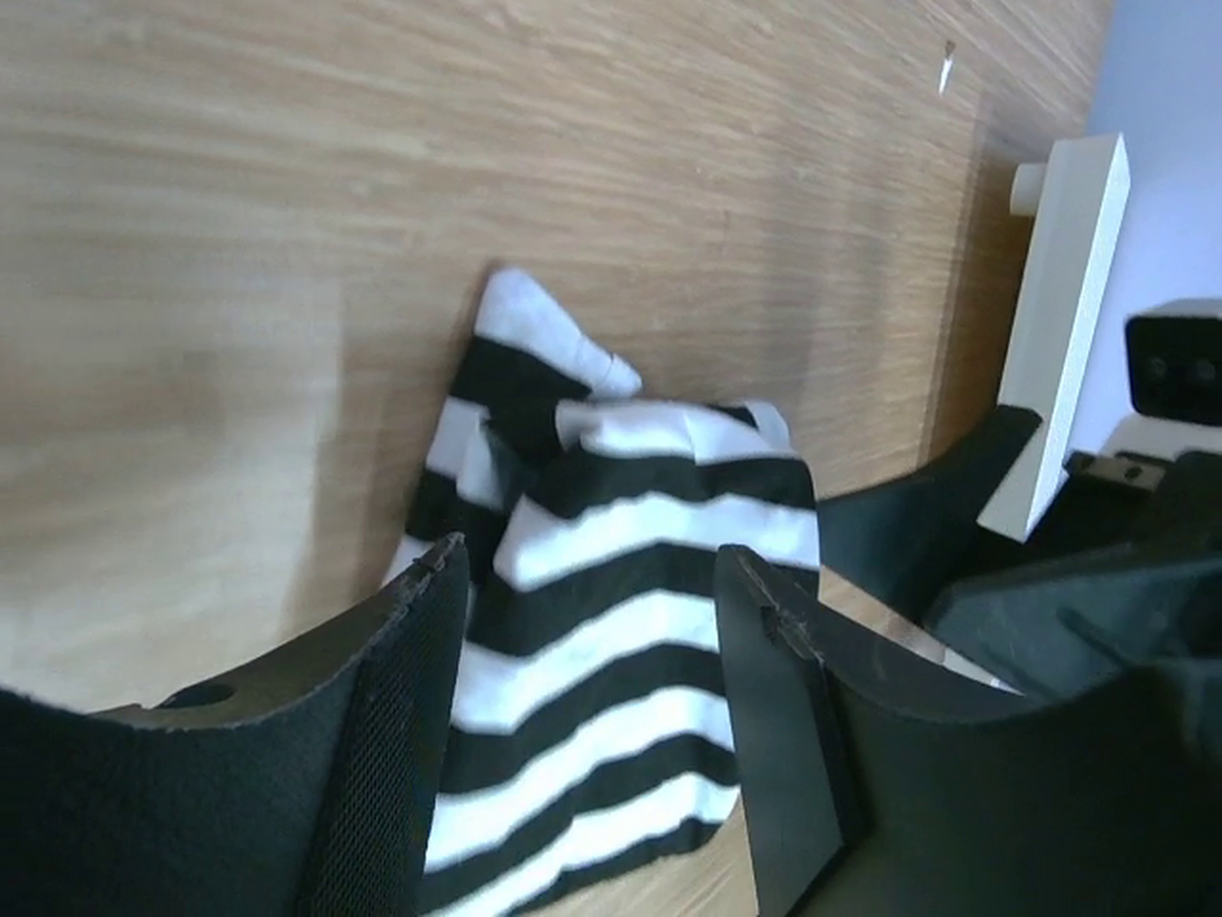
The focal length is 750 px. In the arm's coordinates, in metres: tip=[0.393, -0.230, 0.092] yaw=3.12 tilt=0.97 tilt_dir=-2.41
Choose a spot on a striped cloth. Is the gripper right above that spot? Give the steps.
Striped cloth: pixel (596, 501)
Spot straight below the gripper: (454, 503)
Error right in the image ≈ 0.026 m
Error up in the image ≈ 0.000 m
Image right, in the arm's axes = (cos(yaw), sin(yaw)) = (cos(3.12), sin(3.12)) = (-1.000, 0.022)
Image up, in the arm's axes = (-sin(yaw), cos(yaw)) = (-0.022, -1.000)
Move = error right × image right + error up × image up = 0.026 × (-1.000, 0.022) + 0.000 × (-0.022, -1.000) = (-0.026, 0.001) m
New position = tip + move = (0.393, -0.230) + (-0.026, 0.001) = (0.367, -0.229) m
Distance to move = √((-0.026)² + 0.001²) = 0.026 m
Lined up (within 0.02 m)? 0.026 ≥ 0.02, so no
